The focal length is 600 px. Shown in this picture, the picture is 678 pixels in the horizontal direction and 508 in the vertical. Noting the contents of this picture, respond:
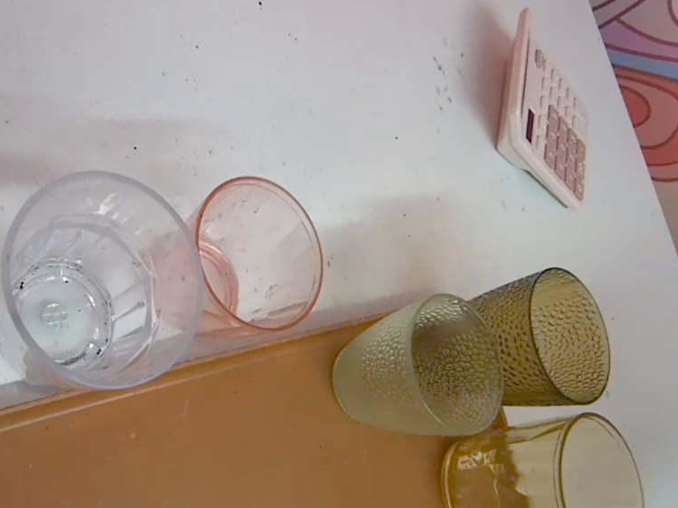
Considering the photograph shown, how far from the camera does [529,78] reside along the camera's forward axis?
1.935 ft

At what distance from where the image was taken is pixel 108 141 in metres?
0.335

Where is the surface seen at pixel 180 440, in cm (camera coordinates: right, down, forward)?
(-8.7, 9.5, 31.4)

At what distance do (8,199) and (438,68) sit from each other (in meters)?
0.389

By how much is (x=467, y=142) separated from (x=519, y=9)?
0.194m

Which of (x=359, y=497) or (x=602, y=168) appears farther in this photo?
(x=602, y=168)

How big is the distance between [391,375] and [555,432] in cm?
11.1

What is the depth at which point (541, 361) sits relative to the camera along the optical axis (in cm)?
36.8

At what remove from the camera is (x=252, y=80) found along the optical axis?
42.1 centimetres

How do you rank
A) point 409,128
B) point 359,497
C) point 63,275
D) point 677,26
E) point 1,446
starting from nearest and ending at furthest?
1. point 1,446
2. point 63,275
3. point 359,497
4. point 409,128
5. point 677,26

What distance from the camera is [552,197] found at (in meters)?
0.617

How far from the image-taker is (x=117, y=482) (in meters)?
0.286

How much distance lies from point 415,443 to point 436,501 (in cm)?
3.8

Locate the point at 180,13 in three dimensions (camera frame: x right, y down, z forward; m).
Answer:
(-0.107, -0.149, 0.395)

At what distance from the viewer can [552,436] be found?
38.2 cm

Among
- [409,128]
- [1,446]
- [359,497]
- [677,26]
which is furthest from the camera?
[677,26]

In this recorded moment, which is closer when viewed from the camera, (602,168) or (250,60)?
(250,60)

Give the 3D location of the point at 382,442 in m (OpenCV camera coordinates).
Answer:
(0.025, 0.116, 0.405)

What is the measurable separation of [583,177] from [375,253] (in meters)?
0.274

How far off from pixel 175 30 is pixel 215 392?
22.1cm

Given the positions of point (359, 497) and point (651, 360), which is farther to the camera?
point (651, 360)

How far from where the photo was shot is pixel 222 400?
337 millimetres

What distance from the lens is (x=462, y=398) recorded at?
1.153ft
